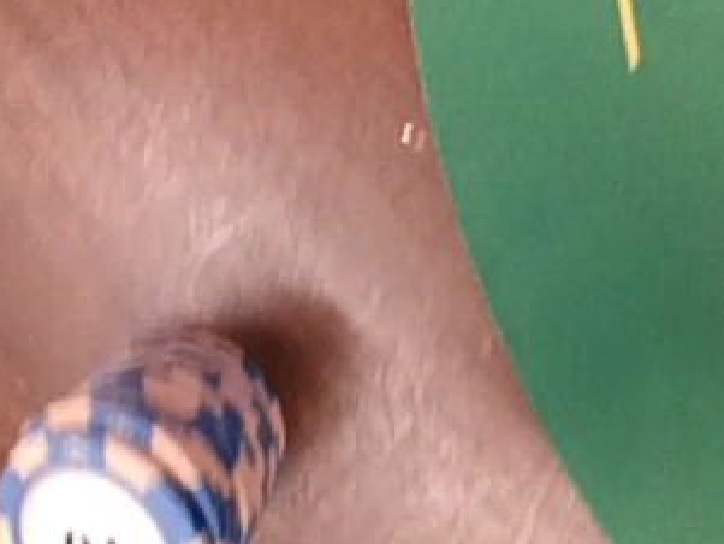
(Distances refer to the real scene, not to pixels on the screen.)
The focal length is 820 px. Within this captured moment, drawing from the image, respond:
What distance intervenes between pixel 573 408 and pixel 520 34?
6.7cm

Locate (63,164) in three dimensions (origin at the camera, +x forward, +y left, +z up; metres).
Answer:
(0.161, 0.062, 0.023)

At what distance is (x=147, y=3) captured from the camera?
0.495 feet

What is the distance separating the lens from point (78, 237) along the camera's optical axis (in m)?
0.162

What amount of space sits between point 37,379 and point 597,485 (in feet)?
0.394

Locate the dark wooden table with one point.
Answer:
[30,109]

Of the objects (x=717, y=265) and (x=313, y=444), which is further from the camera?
(x=313, y=444)

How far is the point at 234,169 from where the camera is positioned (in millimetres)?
152

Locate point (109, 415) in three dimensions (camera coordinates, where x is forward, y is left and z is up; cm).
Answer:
(11.7, 3.8, -2.0)

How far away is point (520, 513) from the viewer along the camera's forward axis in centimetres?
15.0

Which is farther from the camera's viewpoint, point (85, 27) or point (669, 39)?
point (85, 27)

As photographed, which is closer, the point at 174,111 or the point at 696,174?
the point at 696,174

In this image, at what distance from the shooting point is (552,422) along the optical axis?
0.143 metres

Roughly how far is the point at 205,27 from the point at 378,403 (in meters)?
0.078

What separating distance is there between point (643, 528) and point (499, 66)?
8.9cm

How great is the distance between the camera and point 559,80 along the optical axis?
13.3 cm

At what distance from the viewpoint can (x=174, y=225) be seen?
15.6cm

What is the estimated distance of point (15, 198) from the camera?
0.165 metres
